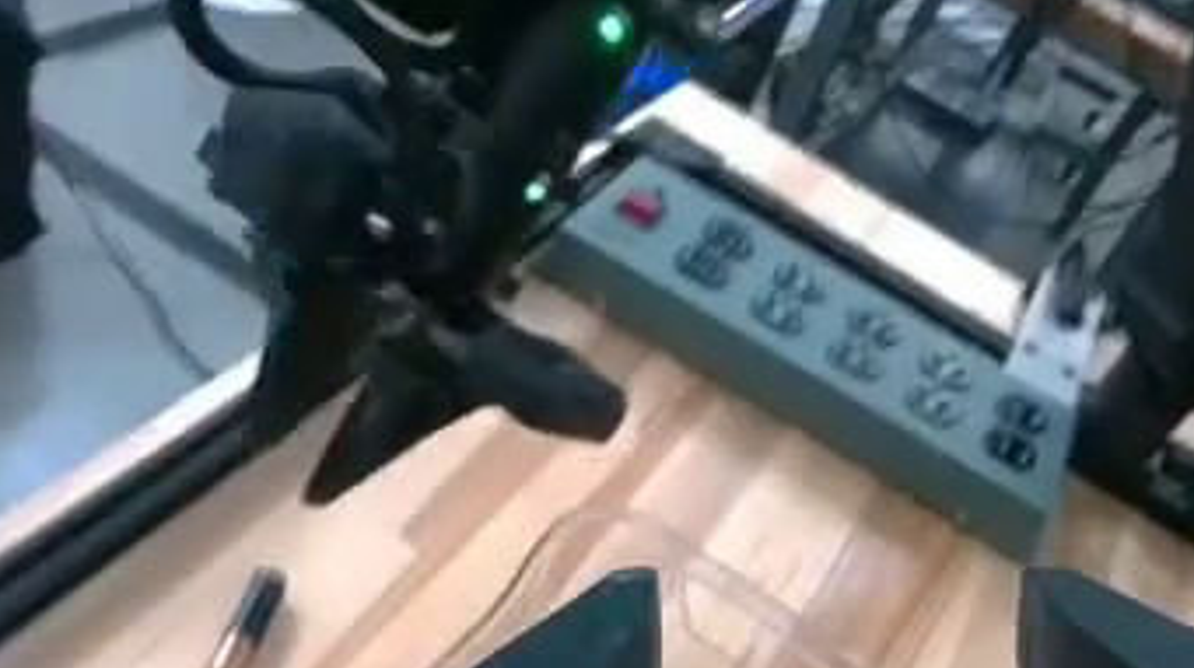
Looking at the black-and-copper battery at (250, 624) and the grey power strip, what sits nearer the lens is the black-and-copper battery.
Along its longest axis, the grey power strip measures 31.6 centimeters.
